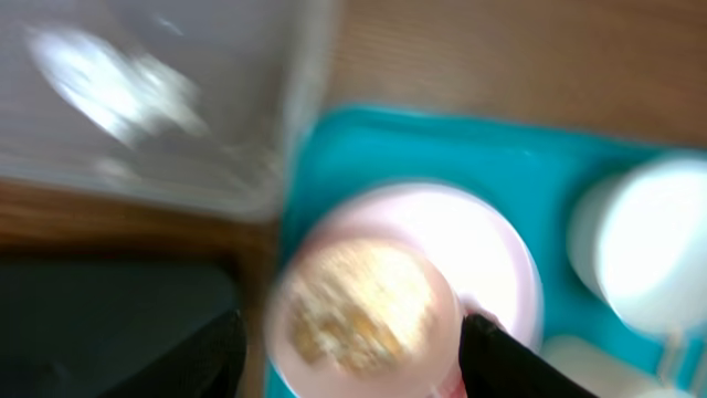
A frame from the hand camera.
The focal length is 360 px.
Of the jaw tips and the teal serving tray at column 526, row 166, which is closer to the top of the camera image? the teal serving tray at column 526, row 166
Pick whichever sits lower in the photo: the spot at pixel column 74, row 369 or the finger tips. the spot at pixel column 74, row 369
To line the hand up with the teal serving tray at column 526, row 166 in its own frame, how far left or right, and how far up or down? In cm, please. 13.0 centimeters right and 2.3 centimeters down
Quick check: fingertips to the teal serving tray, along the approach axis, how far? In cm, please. 18.3 centimeters
